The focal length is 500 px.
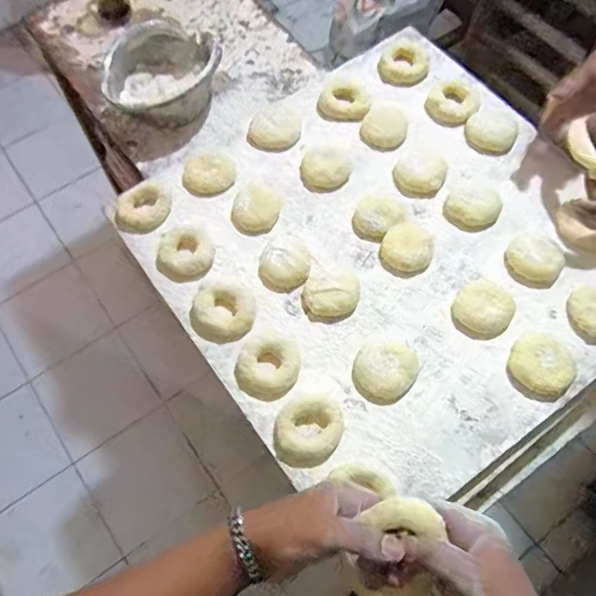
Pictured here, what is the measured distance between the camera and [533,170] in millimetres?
752

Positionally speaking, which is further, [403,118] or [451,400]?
[403,118]

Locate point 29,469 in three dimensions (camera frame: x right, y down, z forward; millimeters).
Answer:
(-804, 513, 1428)

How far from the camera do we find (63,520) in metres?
1.39

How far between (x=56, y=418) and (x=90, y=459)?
0.18 meters

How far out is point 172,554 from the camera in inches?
15.29

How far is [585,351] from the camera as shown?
2.024ft

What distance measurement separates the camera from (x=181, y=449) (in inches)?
60.32

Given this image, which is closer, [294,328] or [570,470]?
[294,328]

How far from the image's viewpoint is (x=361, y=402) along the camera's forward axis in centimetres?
58.9

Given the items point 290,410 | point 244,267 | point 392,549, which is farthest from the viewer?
point 244,267

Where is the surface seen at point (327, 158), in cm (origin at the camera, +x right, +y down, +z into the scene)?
(4.1, -20.1, 74.7)

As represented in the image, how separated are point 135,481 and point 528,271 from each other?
1.28m

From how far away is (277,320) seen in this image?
632 mm

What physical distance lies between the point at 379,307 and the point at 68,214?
169.5 cm

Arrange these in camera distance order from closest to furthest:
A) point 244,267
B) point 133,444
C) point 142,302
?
point 244,267 < point 133,444 < point 142,302

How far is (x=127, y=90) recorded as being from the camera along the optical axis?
2.936 ft

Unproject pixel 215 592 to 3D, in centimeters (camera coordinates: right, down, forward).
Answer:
(-6.7, 23.8, 38.8)

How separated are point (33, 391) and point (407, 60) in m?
1.41

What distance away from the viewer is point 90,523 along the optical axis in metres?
1.40

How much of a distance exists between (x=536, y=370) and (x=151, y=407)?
3.974 ft

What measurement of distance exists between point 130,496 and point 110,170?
3.085 feet

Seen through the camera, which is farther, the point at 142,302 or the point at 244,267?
the point at 142,302
